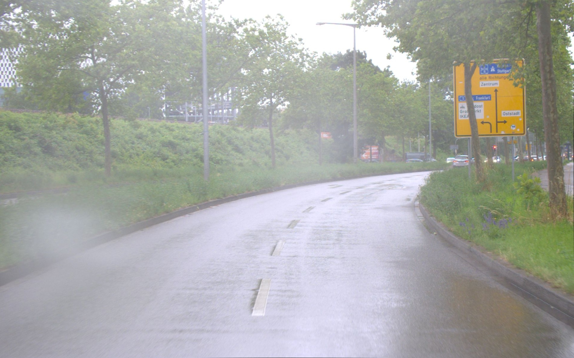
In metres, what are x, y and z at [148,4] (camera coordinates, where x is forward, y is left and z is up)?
(48.75, 6.50, 8.08)

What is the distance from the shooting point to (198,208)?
87.0ft

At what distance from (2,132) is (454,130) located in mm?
40866

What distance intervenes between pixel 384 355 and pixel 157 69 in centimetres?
4815

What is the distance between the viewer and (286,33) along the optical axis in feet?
258

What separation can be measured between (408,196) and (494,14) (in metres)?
21.9

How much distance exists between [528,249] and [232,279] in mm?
4547

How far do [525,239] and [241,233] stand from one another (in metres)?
5.89

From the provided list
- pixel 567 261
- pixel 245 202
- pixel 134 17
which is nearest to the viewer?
pixel 567 261

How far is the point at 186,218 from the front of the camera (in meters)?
23.8

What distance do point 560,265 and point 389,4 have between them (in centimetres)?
2348

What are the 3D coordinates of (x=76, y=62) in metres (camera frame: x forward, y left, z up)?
(53.68, 10.90, 5.88)

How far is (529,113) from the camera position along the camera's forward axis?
41.0 m

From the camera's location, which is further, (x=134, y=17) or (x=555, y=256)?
(x=134, y=17)

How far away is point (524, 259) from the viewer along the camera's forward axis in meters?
13.4

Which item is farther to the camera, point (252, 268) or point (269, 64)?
point (269, 64)

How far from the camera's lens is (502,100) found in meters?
41.3

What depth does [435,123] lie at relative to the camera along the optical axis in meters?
41.9

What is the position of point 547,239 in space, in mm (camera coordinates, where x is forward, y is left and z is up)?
(15071, -3859, -943)

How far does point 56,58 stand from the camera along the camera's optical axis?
5071 centimetres

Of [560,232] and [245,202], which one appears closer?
[560,232]

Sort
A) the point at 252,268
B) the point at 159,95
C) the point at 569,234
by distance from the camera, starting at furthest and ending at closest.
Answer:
the point at 159,95
the point at 569,234
the point at 252,268

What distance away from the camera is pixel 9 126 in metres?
75.1
